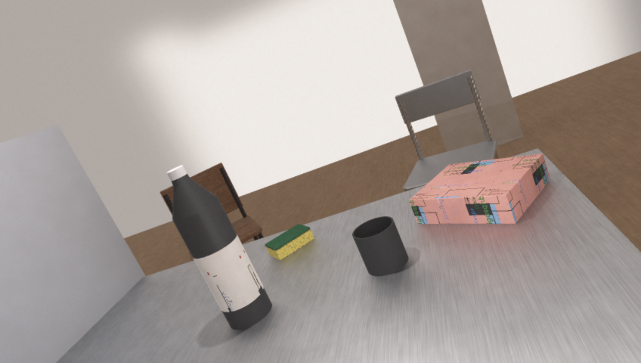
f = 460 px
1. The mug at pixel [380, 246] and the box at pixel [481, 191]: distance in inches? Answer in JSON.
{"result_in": 8.4}
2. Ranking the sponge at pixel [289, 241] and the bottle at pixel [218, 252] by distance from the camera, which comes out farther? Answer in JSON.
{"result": "sponge"}
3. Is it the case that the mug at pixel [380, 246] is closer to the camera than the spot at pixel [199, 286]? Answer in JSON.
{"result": true}
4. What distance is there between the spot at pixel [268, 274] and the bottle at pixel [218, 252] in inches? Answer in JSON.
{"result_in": 9.7}
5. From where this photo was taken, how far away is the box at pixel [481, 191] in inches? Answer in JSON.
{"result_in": 32.3}
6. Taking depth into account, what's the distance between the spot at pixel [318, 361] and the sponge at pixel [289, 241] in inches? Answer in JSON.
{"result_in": 17.3}
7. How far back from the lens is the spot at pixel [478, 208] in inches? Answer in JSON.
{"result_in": 32.3}
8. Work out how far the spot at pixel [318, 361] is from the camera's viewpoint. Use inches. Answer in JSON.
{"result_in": 25.7}
